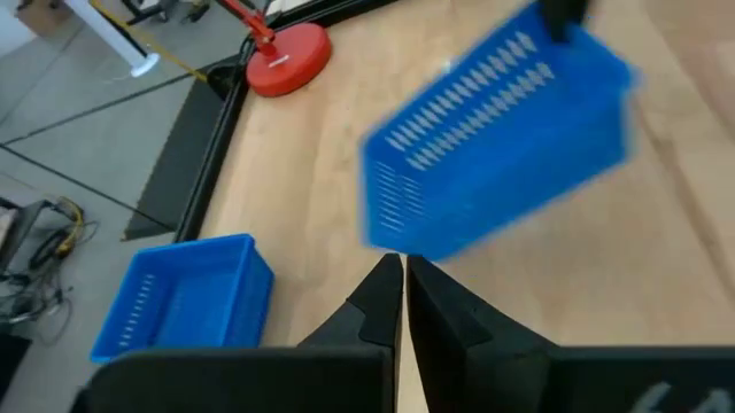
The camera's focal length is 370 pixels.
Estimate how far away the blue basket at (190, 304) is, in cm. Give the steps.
Physical size ≈ 15.4 cm
Edges: (113, 304), (270, 288)
Apparent size = √((270 − 113)² + (304 − 288)²) = 158 px
Distance from the camera = focal length × physical size / apparent size = 370 × 15.4 / 158 = 36.1 cm
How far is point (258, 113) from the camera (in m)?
0.565
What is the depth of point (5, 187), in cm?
275.5
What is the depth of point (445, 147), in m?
0.284
